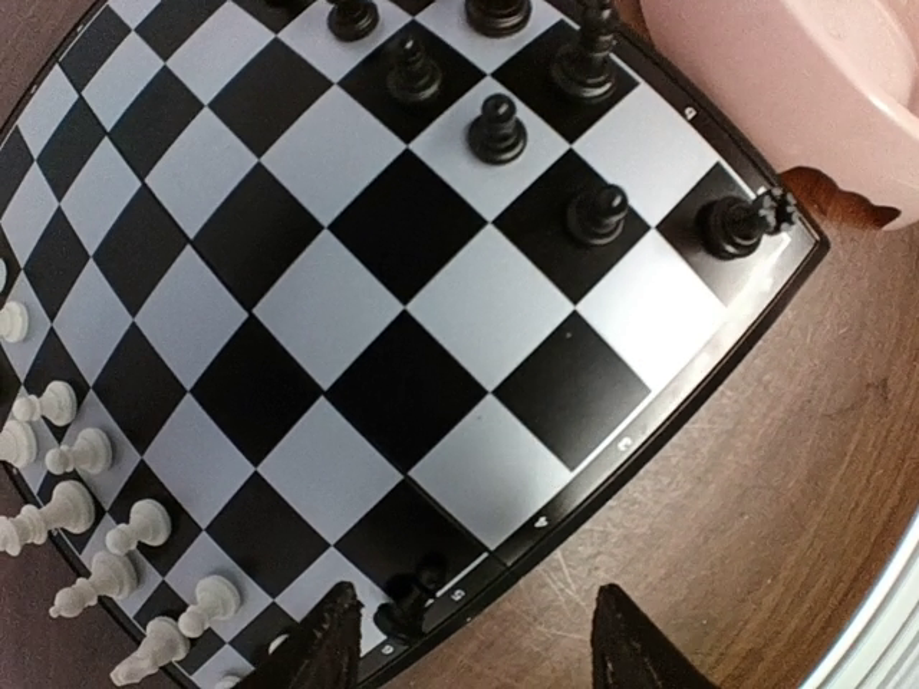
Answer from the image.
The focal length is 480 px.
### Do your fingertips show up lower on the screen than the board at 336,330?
yes

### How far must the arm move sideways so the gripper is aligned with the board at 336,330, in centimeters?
3.8 cm left

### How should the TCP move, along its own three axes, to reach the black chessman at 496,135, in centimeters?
0.4 cm right; 9.1 cm up; 6.0 cm forward

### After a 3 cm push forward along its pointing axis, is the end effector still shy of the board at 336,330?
yes

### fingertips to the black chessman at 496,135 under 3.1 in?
no

